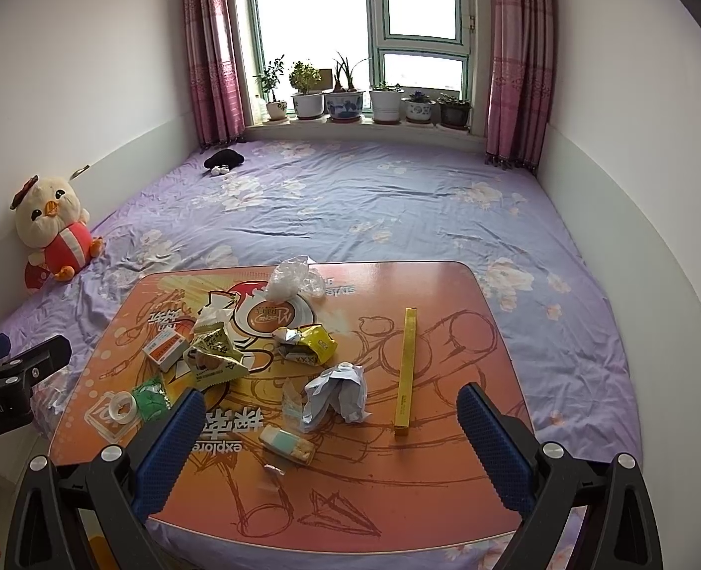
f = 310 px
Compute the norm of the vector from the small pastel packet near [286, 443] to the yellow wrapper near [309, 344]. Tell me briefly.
Somewhere around 0.104 meters.
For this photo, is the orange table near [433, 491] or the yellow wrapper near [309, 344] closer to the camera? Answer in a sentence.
It's the orange table.
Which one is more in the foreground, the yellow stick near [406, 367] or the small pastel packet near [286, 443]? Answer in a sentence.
The small pastel packet is closer to the camera.
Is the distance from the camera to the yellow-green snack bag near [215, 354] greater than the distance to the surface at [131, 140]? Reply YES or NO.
NO
